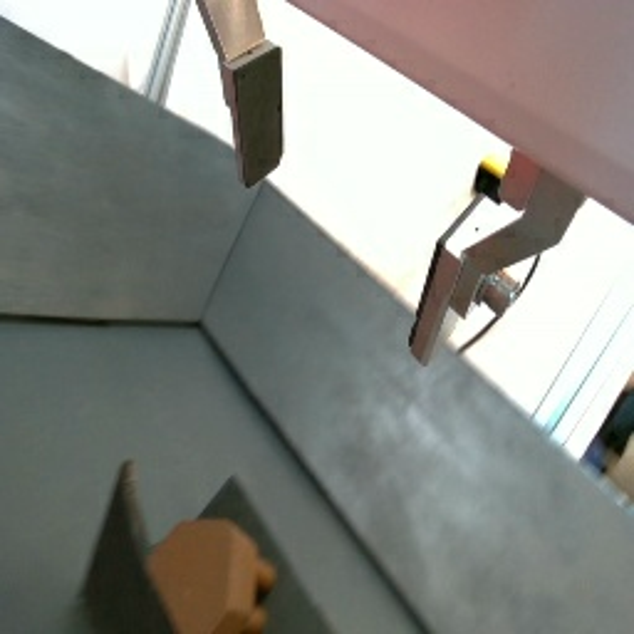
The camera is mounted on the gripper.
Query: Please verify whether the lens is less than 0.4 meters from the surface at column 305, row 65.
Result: no
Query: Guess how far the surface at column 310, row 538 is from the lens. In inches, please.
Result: 13.7 inches
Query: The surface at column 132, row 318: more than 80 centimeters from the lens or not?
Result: no
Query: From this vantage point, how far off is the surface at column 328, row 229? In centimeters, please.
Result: 67.4 centimeters
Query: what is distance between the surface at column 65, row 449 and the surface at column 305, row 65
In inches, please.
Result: 24.9 inches
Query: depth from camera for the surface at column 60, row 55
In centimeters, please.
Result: 38.6 centimeters
